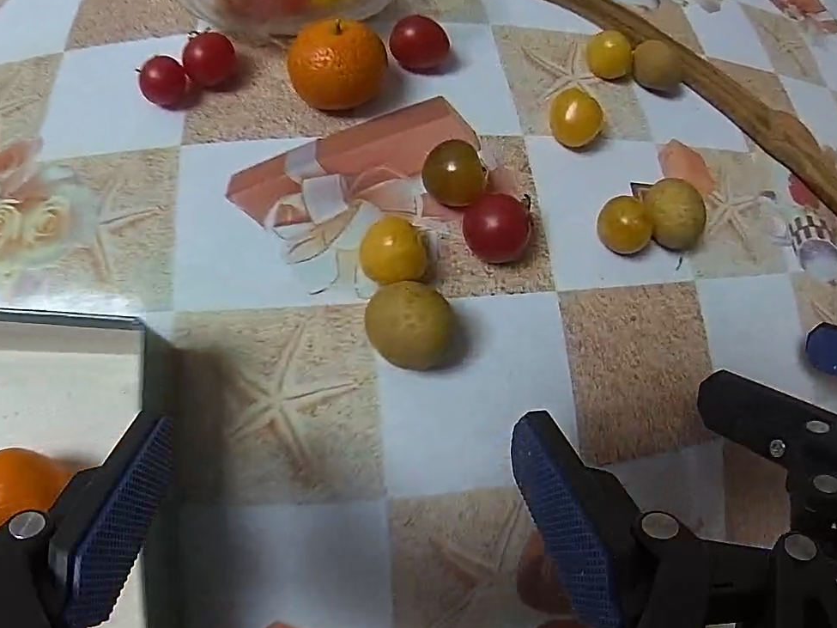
[request] If the robot picked up the shallow white rectangular tray @ (69, 385), which horizontal direction would it need to carry it to reach the round yellow-green fruit @ (412, 323)?
[reply] Right
[request] Taking the red cherry tomato @ (421, 44) as the starting point, is the shallow white rectangular tray @ (69, 385) up or down in the frame?
[reply] Down
[request] left or right: which way does the shallow white rectangular tray @ (69, 385) go to reach the red cherry tomato @ (421, 44)?
[reply] Right
[request] Is the round yellow-green fruit @ (412, 323) under 0.059 m across? (Y/N)
[reply] Y
[request] As seen in the frame, should the red cherry tomato @ (421, 44) be carried up or down to reach the round yellow-green fruit @ (412, 323)?
[reply] Down
